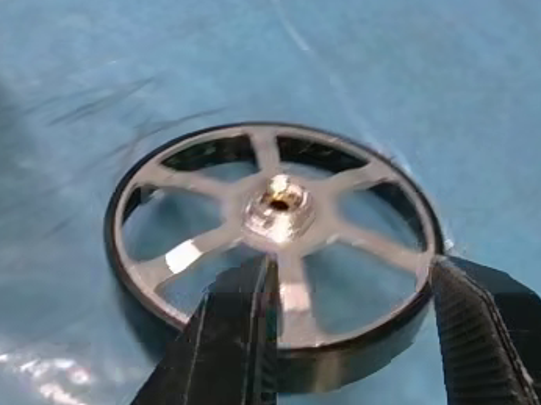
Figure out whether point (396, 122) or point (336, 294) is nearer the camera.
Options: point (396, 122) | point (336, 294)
point (336, 294)
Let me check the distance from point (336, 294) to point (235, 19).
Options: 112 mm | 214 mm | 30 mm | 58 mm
112 mm
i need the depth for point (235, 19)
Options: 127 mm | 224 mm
224 mm
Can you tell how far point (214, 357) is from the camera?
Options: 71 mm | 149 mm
71 mm
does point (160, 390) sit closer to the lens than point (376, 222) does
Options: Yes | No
Yes
